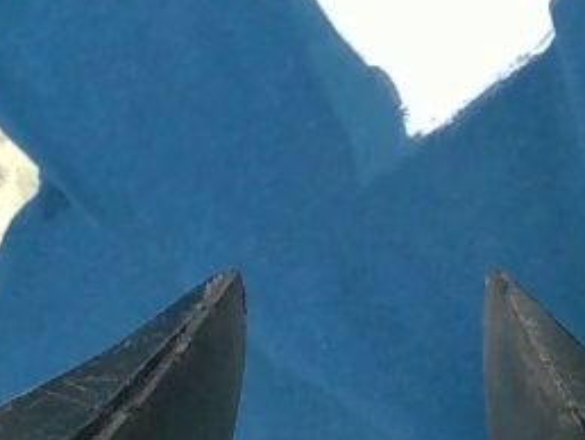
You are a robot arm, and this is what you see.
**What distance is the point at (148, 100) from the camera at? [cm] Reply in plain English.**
The point at (148, 100) is at a depth of 30.0 centimetres.

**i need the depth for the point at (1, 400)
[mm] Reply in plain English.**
In this image, the depth of the point at (1, 400) is roughly 341 millimetres.

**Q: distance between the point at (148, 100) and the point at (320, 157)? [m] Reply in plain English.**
Taking depth into account, the point at (148, 100) and the point at (320, 157) are 0.063 metres apart.

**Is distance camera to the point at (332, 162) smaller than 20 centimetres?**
nope

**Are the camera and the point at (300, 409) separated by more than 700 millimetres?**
nope

